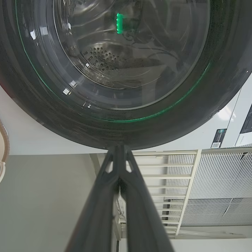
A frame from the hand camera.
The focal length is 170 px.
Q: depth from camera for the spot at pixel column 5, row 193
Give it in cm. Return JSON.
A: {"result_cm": 62.7}
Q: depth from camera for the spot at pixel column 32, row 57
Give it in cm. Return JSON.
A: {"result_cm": 33.2}
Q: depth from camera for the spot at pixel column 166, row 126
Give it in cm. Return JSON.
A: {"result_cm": 39.9}
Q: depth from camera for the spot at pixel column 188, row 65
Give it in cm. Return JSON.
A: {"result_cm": 36.3}
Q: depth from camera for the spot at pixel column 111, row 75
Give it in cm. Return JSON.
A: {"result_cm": 40.6}
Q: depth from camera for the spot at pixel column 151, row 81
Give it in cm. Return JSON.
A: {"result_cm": 39.8}
